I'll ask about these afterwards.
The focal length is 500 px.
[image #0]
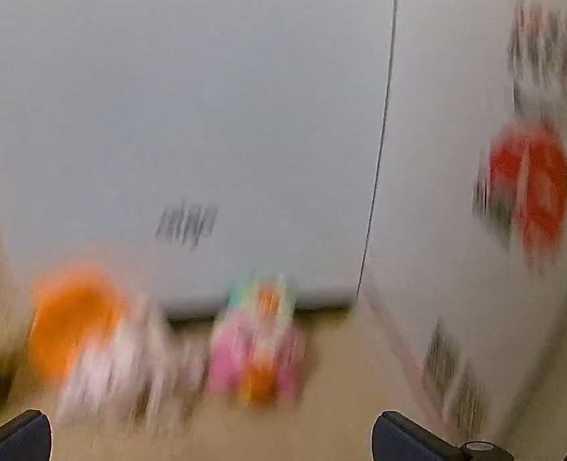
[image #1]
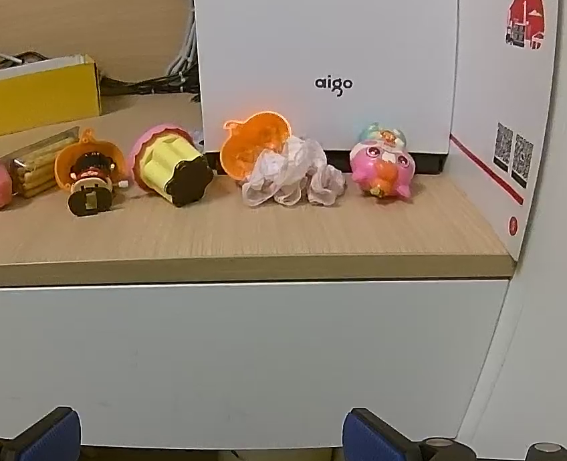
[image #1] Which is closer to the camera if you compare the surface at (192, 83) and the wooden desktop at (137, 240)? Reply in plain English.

I'd say the wooden desktop at (137, 240).

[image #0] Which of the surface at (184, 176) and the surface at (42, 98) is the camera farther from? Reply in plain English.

The surface at (184, 176) is the farther one.

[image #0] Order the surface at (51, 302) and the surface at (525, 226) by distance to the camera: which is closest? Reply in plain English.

The surface at (525, 226) sits closer.

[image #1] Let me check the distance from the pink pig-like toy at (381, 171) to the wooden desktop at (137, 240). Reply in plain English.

Around 17.5 cm, point to point.

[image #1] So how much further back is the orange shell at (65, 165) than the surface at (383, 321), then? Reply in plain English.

Estimated 5.1 cm.

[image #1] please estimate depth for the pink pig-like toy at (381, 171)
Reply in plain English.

35.2 cm from the camera.

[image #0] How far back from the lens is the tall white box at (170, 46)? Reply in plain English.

Roughly 20.8 cm from the viewpoint.

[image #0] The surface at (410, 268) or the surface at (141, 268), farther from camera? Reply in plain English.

I'd go with the surface at (141, 268).

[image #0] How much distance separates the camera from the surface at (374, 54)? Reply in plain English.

Roughly 21.8 cm from the viewpoint.

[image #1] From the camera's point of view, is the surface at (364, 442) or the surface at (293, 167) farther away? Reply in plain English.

The surface at (293, 167) is the farther one.

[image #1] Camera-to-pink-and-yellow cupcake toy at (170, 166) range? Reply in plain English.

33.5 cm.

